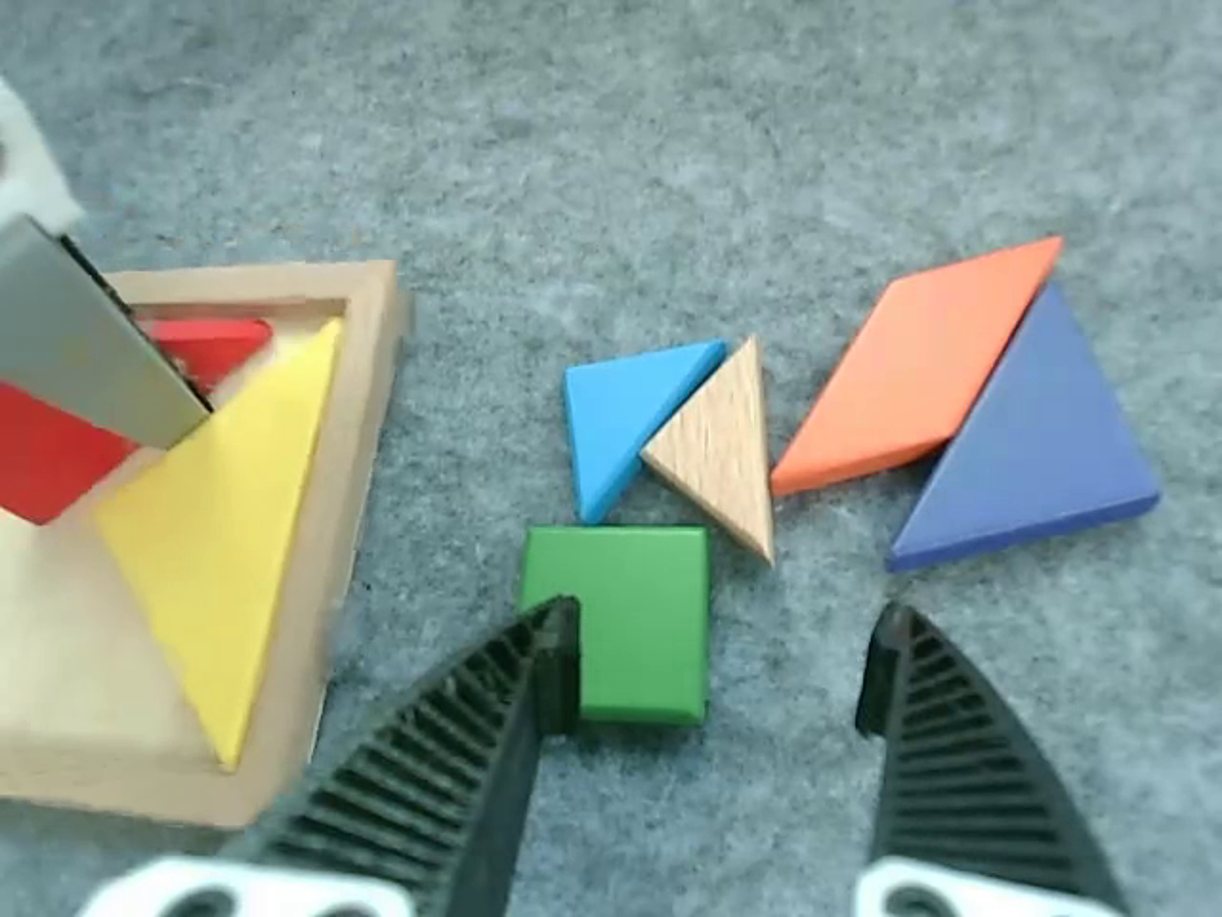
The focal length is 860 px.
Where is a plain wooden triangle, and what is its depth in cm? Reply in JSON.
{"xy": [711, 449], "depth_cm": 16.3}
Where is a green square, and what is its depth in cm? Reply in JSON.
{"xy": [638, 581], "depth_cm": 15.6}
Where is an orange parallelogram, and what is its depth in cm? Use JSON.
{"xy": [905, 383], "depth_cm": 16.1}
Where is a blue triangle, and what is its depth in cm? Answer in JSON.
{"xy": [1045, 459], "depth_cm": 14.9}
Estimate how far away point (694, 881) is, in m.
0.144
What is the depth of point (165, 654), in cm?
17.8
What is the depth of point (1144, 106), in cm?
18.4
